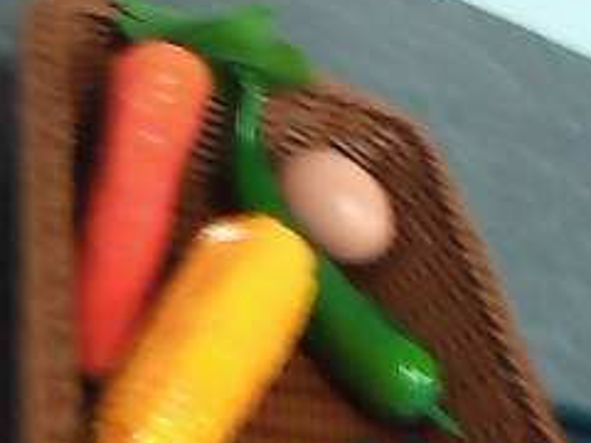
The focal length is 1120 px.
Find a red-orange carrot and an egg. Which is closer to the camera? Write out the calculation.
Red-orange carrot: pixel (136, 200), depth ≈ 39.6 cm
Egg: pixel (338, 205), depth ≈ 47.3 cm
Compare the depths: 39.6 < 47.3
Answer: red-orange carrot
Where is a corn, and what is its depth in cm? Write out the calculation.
Position in the image: (203, 363)
Edges: (141, 327), (262, 402)
Size in the image = √((262 - 141)² + (402 - 327)²) = 142 px
Actual size ≈ 4.7 cm
Distance = focal length × actual size / size in the image = 1120 × 4.7 / 142 = 37.1 cm
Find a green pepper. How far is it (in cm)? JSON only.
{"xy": [348, 326], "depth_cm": 43.0}
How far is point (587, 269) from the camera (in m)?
0.664
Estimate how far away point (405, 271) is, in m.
0.488
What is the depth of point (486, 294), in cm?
45.5
